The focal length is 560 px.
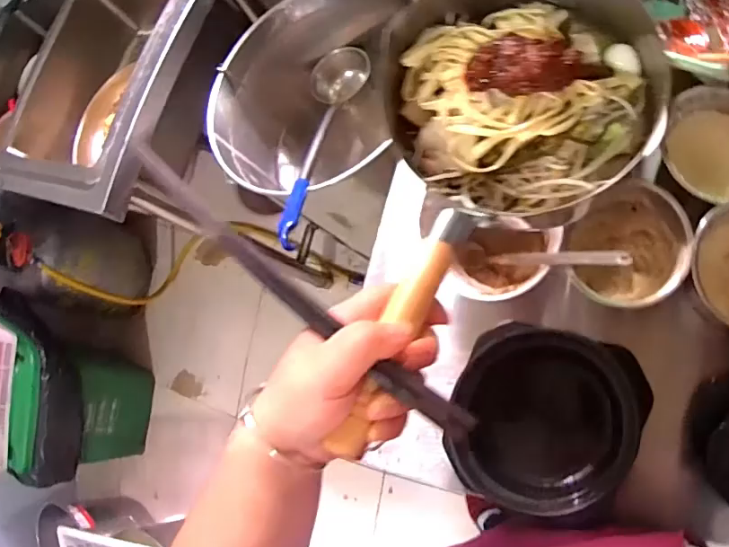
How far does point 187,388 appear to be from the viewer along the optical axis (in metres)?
1.795

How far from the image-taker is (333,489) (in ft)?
4.992

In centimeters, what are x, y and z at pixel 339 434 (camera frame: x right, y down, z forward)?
(-1.7, 8.4, 29.0)

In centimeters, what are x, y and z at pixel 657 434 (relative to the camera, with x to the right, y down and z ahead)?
(36.7, 21.6, 62.3)

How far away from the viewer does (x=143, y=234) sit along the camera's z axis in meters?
1.748

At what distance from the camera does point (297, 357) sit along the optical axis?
0.948 feet

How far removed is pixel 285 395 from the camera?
0.293 metres

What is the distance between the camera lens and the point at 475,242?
0.611m

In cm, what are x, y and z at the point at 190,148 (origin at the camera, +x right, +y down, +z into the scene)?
(-36.0, -23.2, 104.3)

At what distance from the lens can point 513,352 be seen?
510 millimetres

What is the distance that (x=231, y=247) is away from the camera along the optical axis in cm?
31.8

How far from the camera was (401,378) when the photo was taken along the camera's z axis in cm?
28.6
